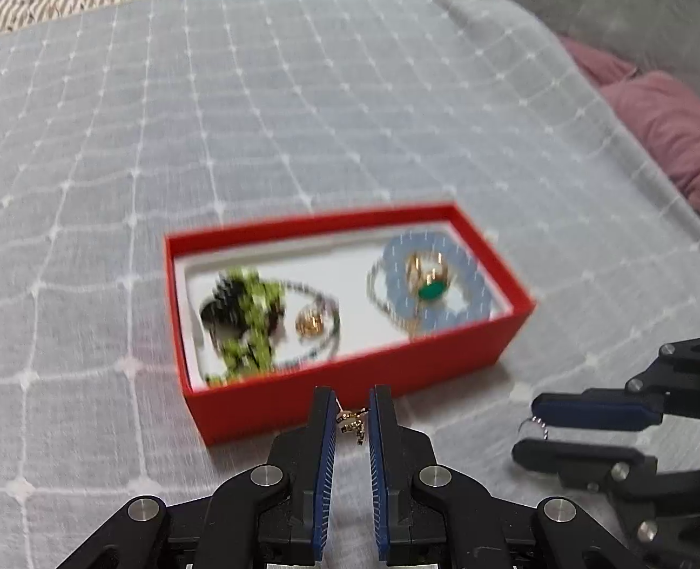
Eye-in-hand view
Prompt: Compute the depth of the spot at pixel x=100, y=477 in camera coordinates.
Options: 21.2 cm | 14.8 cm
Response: 14.8 cm

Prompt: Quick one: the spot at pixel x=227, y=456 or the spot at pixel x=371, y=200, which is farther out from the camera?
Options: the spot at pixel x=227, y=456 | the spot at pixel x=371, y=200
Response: the spot at pixel x=371, y=200

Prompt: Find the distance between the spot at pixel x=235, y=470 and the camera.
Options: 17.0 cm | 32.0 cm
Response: 17.0 cm

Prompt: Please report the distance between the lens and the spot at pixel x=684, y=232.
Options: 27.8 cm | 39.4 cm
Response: 39.4 cm

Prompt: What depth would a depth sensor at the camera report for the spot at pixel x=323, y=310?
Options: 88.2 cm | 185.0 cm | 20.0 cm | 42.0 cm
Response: 20.0 cm

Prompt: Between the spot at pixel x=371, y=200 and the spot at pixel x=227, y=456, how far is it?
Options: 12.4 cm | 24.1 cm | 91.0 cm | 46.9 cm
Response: 24.1 cm

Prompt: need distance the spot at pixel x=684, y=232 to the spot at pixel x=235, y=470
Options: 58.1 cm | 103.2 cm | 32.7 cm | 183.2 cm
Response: 58.1 cm

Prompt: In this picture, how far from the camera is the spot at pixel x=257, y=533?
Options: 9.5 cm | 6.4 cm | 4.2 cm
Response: 6.4 cm

